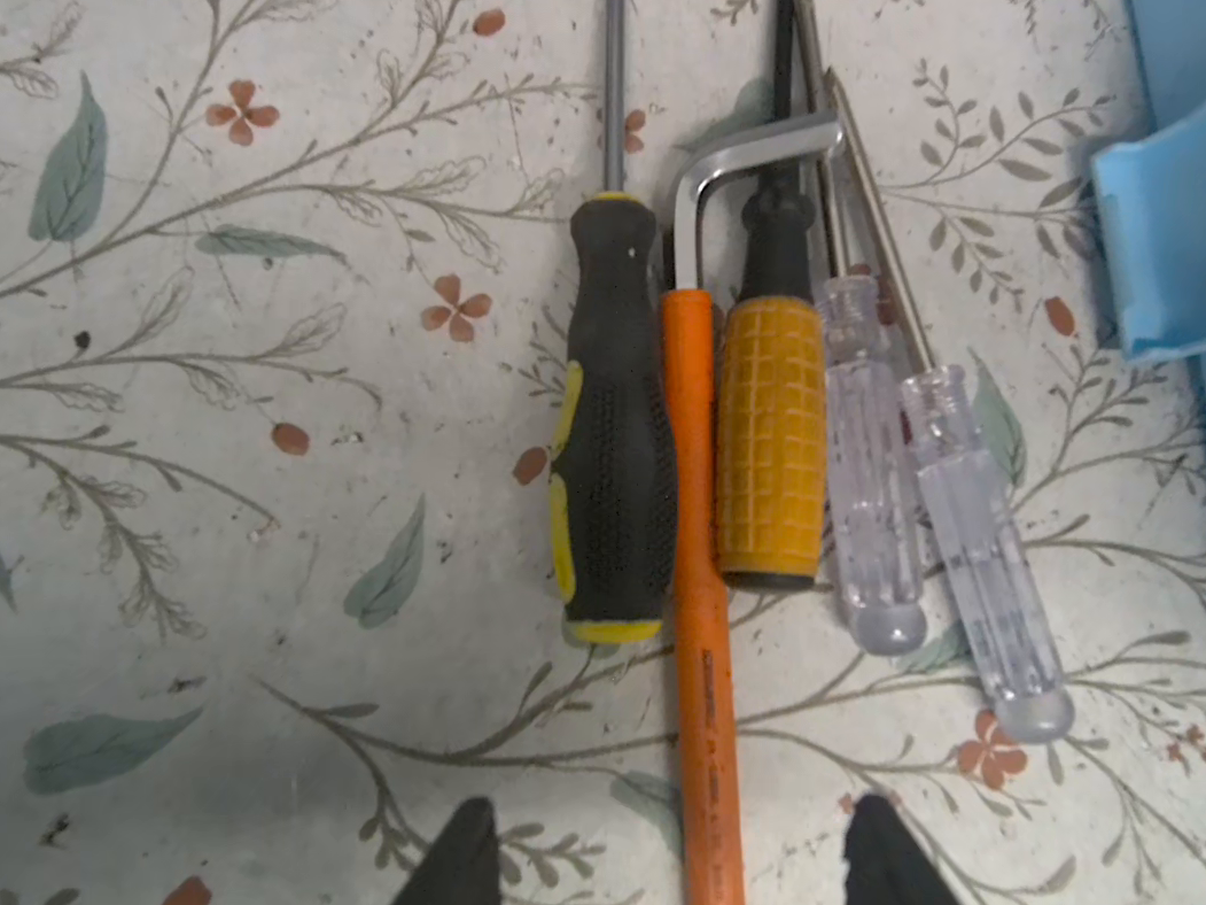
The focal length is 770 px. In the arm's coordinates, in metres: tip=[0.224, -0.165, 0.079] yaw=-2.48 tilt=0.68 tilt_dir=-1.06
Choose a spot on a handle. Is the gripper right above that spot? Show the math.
Handle: at (617, 446)
Spot straight below the gripper: (623, 736)
Offset right in the picture ≈ -0.004 m
Offset up in the picture ≈ 0.052 m
Picture right, in the arm's axes = (cos(yaw), sin(yaw)) = (cos(-2.48), sin(-2.48)) = (-0.789, -0.614)
Picture up, in the arm's axes = (-sin(yaw), cos(yaw)) = (0.614, -0.789)
Move = offset right × picture right + offset up × picture up = -0.004 × (-0.789, -0.614) + 0.052 × (0.614, -0.789) = (0.035, -0.039) m
Goal = tip + move = (0.224, -0.165) + (0.035, -0.039) = (0.259, -0.204) m
Length of the move = √(0.035² + (-0.039)²) = 0.052 m
Lined up (within 0.02 m)? 0.052 ≥ 0.02, so no
